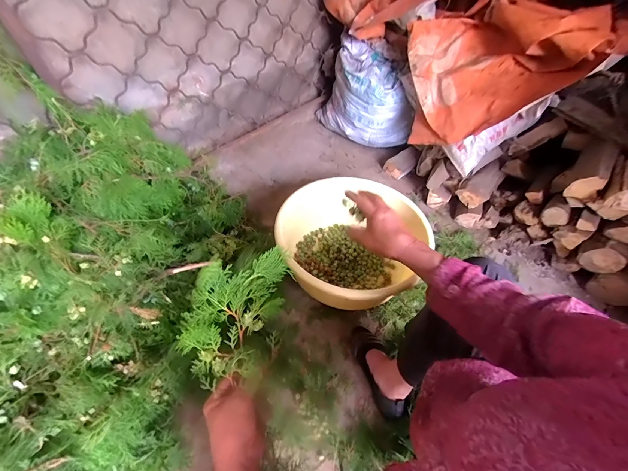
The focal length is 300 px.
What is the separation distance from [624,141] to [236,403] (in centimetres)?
114.4

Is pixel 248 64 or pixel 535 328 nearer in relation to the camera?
pixel 535 328

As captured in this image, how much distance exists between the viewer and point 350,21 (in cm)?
119.8

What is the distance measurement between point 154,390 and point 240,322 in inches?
18.18

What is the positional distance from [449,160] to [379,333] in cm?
66.6

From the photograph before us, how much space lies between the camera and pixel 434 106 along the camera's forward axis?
1.01m

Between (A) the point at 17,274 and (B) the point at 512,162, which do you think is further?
(B) the point at 512,162

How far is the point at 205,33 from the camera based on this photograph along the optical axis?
100.1 centimetres

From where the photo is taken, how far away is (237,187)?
1209 millimetres

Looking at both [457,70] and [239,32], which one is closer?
[457,70]

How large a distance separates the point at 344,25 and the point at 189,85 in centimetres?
66.4

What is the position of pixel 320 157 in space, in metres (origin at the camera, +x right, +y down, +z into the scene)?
(0.031, -0.361, 1.379)

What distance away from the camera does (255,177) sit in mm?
1246

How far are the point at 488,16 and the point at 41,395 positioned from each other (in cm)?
138.6

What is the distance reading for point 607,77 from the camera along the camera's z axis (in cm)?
72.4

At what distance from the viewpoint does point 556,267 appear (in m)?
1.00

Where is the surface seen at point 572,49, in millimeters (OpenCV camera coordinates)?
(603, -433, 698)

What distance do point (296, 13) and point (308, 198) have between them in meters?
0.79

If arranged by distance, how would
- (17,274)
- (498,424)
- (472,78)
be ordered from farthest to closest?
(472,78) → (17,274) → (498,424)

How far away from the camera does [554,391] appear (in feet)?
0.88

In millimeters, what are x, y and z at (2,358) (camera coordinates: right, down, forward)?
(-586, 232, 562)

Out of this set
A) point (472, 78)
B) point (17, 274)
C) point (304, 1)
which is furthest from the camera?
point (304, 1)

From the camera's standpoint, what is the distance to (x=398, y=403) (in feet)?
2.26
